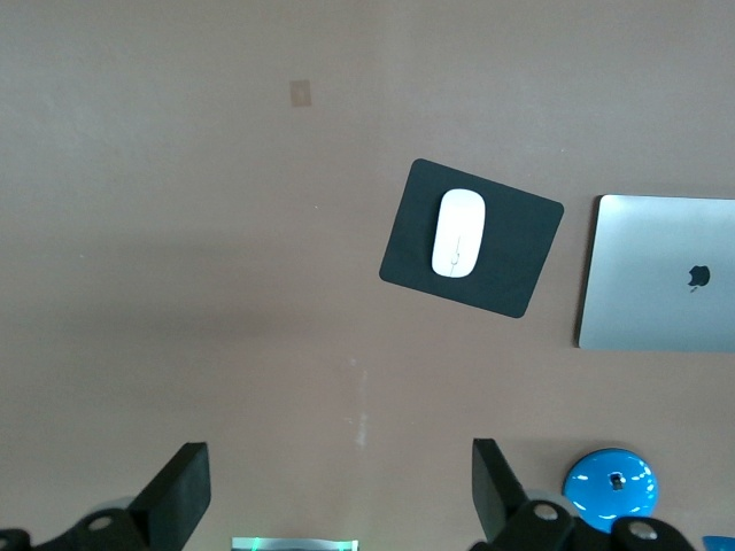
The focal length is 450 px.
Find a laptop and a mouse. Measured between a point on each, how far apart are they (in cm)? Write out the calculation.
Laptop: at (662, 263), depth ≈ 58.8 cm
Mouse: at (461, 224), depth ≈ 55.4 cm
Gap across the image ≈ 28.0 cm
Depth gap = 58.8 - 55.4 = 3.4 cm
Straight-line distance = √(gap across the image² + depth gap²) = √(28.0² + 3.4²) = 28.2 cm
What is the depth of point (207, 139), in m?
0.54
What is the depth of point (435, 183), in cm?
56.3
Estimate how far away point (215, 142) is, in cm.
54.4
